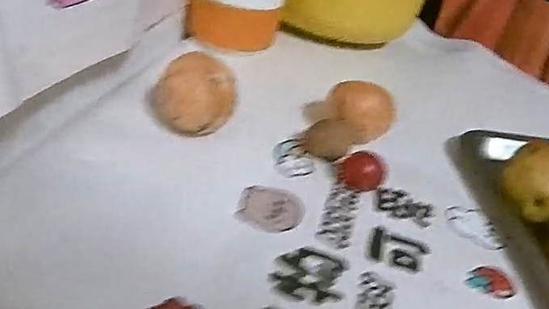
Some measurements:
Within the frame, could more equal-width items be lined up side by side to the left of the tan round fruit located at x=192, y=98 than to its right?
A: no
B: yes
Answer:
A
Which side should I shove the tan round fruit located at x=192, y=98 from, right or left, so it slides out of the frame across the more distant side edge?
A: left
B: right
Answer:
A
